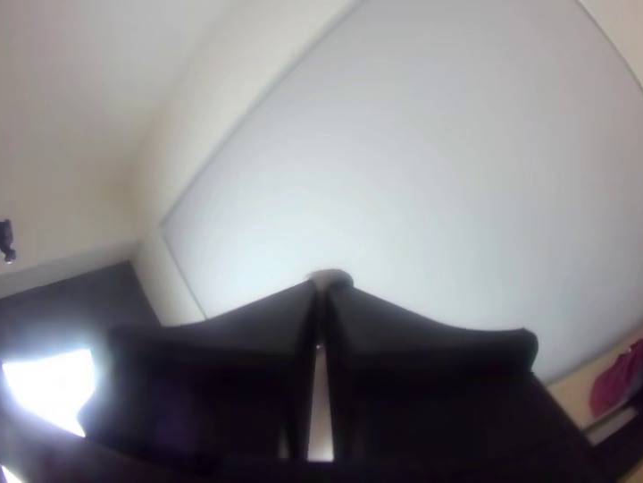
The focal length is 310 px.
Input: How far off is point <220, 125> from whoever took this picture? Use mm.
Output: 1046
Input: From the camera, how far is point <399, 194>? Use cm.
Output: 78.3
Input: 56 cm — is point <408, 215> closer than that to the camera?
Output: nope
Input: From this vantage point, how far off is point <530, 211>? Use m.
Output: 0.624
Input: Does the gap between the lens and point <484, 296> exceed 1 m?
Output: nope
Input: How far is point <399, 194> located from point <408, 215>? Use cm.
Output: 5.9
